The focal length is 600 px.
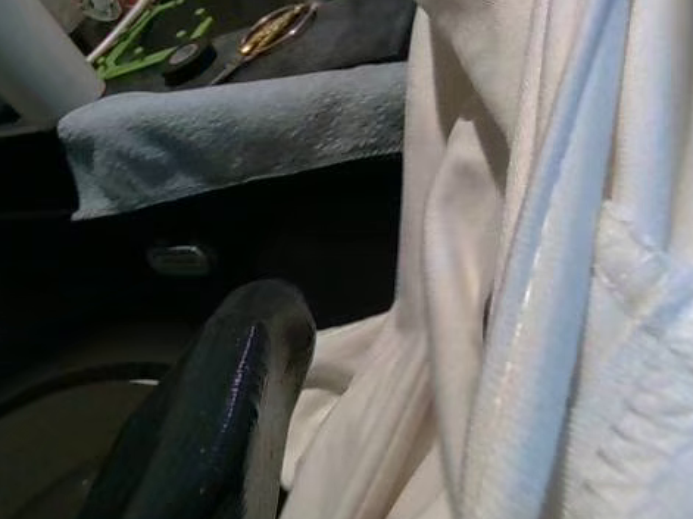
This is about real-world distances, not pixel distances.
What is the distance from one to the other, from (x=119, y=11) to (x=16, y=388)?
0.59m

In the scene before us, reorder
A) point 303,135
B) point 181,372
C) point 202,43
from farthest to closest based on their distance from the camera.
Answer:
point 202,43 > point 303,135 > point 181,372

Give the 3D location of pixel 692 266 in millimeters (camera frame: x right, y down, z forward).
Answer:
(36, 1, 62)

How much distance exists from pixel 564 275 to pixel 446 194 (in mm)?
78

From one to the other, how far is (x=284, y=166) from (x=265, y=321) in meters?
0.18

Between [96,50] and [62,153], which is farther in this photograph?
[96,50]

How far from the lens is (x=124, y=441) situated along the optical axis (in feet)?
0.21

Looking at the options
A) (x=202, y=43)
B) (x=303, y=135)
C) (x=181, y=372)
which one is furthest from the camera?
(x=202, y=43)

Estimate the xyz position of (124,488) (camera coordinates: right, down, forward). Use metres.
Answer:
(-0.021, 0.022, 0.057)

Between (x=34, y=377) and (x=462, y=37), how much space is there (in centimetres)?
37.2

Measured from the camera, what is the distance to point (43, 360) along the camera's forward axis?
15.17 inches

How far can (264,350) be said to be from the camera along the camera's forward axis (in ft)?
0.24

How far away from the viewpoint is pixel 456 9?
0.415 feet

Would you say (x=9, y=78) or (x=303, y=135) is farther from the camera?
(x=9, y=78)

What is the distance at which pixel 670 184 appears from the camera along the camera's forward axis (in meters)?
0.07

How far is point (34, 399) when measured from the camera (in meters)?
0.40

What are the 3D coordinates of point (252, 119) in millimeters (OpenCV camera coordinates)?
(-39, -58, 246)

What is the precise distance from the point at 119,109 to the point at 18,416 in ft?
0.82

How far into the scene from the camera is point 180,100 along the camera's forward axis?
0.865 feet

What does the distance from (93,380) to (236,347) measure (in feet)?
1.18

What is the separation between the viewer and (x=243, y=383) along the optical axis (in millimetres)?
67

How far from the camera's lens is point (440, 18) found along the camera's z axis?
0.431 feet

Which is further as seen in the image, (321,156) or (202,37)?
(202,37)
